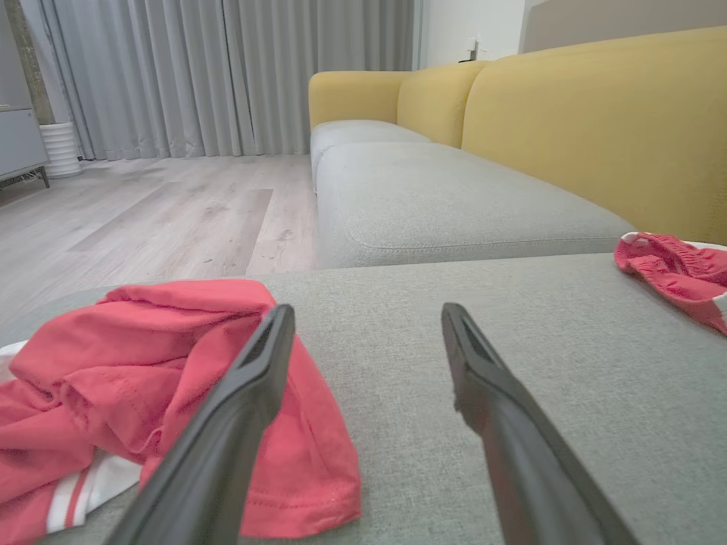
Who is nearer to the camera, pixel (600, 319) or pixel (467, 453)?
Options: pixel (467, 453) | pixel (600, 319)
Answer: pixel (467, 453)
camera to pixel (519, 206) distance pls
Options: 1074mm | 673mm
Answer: 673mm
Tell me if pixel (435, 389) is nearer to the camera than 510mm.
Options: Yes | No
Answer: Yes
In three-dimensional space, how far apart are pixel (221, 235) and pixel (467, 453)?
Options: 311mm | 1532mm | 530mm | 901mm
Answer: 1532mm
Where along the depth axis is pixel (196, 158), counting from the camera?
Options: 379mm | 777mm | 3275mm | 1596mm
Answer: 3275mm
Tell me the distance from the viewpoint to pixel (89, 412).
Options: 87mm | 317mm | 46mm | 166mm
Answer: 166mm
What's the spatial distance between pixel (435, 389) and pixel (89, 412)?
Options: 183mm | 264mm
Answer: 183mm
